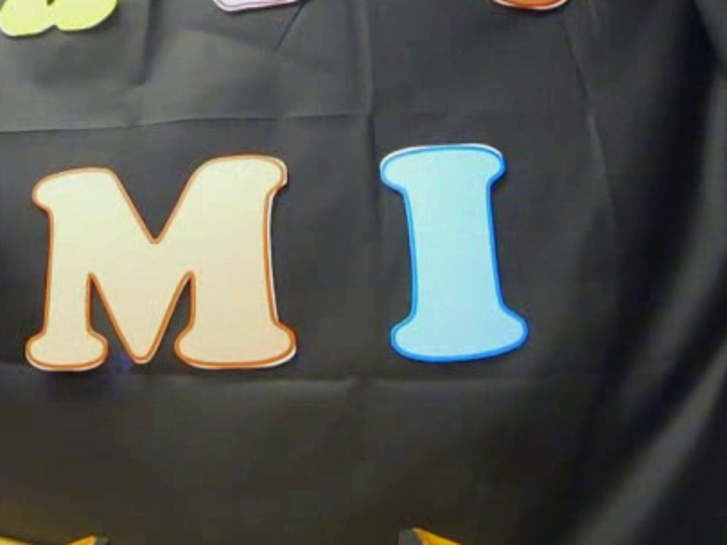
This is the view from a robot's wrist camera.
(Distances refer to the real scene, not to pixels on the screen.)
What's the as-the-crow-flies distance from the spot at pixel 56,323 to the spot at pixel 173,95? 15.8 inches
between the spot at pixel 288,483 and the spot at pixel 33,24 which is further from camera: the spot at pixel 33,24
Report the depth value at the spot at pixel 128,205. 28.1 inches
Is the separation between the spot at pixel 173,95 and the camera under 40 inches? yes
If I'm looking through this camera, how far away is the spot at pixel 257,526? 26.3 inches
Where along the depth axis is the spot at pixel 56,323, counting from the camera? 26.8 inches
